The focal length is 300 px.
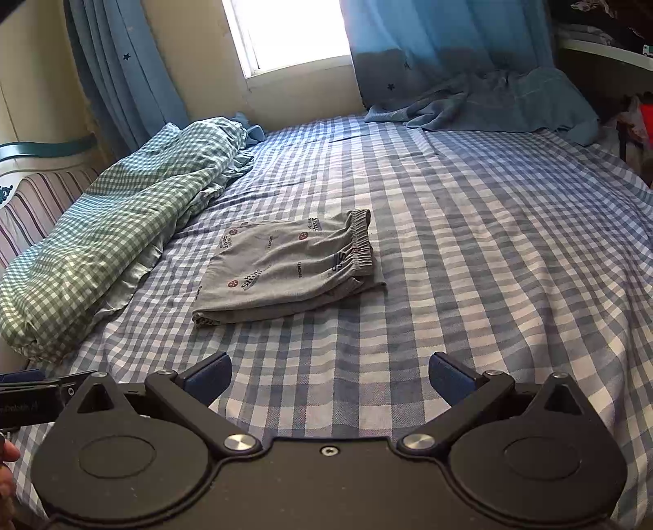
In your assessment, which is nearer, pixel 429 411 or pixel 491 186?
pixel 429 411

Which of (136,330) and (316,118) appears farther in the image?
(316,118)

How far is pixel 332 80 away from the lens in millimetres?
1121

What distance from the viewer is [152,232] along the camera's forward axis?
0.600m

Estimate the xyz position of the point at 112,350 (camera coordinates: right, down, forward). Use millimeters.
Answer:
(-375, 120, 421)

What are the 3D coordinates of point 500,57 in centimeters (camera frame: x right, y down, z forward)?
(78.2, -102.4, 94.8)

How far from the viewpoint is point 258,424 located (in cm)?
29.7

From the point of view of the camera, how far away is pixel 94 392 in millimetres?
67

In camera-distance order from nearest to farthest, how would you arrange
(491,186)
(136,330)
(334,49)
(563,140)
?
1. (136,330)
2. (491,186)
3. (563,140)
4. (334,49)

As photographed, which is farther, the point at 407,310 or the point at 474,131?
the point at 474,131

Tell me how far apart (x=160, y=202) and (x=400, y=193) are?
0.556 meters

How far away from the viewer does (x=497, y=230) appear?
454 mm

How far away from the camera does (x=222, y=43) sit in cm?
98.7

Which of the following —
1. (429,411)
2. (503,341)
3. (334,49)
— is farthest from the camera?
(334,49)

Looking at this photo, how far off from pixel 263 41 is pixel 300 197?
1048 mm

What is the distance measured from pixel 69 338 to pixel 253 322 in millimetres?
427

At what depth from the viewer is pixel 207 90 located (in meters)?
1.139

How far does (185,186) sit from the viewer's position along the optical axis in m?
0.692

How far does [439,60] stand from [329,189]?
969 millimetres

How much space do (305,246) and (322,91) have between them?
1037 mm

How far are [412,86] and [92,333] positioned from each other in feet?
4.761

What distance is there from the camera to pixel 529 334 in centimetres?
29.5

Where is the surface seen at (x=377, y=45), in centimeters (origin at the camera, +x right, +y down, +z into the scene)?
(20.5, -101.6, 101.4)
